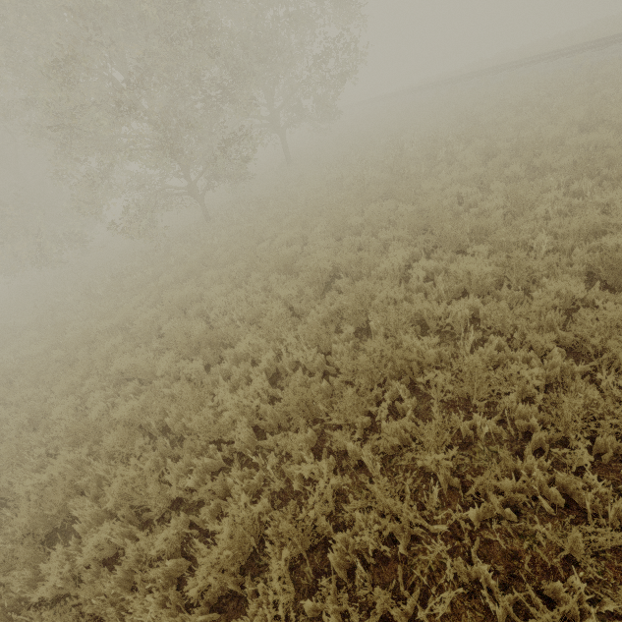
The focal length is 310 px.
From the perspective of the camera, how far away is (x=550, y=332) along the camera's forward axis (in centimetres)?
408

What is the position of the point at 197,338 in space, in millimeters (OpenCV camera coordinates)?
(-2452, 587, 6756)

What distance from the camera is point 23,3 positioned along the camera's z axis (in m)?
9.07

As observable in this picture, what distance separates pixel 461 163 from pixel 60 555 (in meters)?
13.3

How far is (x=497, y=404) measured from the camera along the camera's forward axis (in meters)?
3.98

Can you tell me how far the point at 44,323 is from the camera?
12.0 metres

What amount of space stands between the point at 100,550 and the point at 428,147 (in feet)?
48.1

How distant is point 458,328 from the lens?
503cm

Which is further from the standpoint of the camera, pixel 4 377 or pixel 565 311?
pixel 4 377

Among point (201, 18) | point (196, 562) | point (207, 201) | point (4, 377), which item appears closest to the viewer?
point (196, 562)

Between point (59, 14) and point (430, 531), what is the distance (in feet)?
57.1

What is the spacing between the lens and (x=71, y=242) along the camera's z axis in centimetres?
1541

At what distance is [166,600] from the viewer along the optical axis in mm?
3412

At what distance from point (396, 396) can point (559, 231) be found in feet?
13.7

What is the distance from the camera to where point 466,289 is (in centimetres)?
576

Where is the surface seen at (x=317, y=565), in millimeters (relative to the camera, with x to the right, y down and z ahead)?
(71, 2647, 3288)

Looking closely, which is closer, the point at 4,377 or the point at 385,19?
the point at 4,377

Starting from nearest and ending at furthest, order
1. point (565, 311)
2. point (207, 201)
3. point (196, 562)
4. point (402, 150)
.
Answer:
point (196, 562), point (565, 311), point (402, 150), point (207, 201)

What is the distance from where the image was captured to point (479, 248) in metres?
6.14

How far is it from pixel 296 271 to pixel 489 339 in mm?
5116

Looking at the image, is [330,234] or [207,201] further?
[207,201]

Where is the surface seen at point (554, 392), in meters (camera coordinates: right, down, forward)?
(2.69, 0.90, 3.48)
